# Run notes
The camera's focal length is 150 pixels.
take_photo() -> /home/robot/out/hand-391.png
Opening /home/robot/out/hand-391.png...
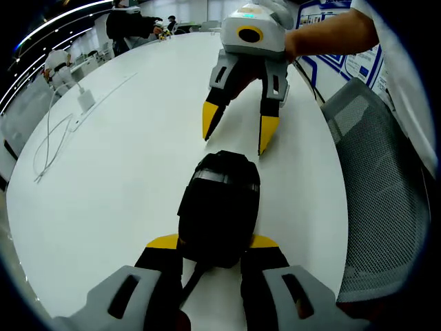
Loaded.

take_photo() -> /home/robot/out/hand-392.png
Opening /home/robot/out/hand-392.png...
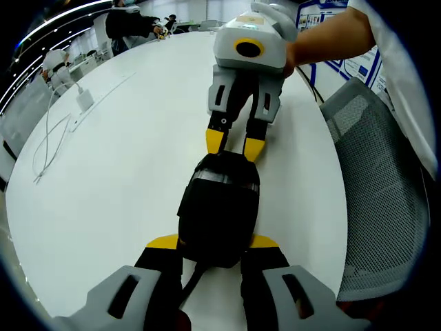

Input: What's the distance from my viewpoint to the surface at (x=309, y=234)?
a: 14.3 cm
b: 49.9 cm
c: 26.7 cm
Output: a
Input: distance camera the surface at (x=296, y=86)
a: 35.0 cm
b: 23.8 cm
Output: a
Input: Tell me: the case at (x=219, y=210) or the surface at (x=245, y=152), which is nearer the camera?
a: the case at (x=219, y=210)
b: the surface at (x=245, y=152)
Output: a
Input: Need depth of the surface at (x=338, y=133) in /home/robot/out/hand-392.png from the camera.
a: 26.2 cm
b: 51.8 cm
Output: a
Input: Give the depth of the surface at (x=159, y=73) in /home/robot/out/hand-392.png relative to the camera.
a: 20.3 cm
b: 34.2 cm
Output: b
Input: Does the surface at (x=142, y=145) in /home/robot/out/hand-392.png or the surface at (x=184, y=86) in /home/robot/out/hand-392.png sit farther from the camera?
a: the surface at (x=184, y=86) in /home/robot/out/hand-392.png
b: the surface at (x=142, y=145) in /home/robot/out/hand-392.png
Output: a
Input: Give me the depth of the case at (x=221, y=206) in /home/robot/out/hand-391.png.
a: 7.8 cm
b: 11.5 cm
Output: a
